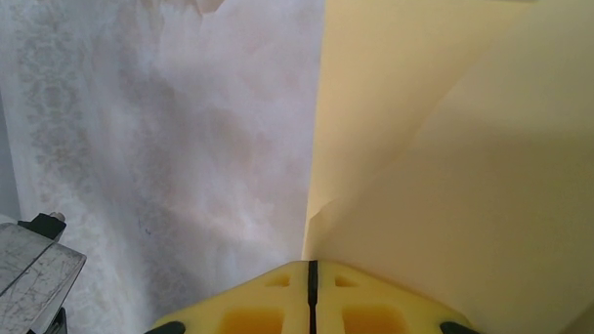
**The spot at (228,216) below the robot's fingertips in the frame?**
no

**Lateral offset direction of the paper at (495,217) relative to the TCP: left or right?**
right

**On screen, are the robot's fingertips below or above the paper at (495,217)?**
below

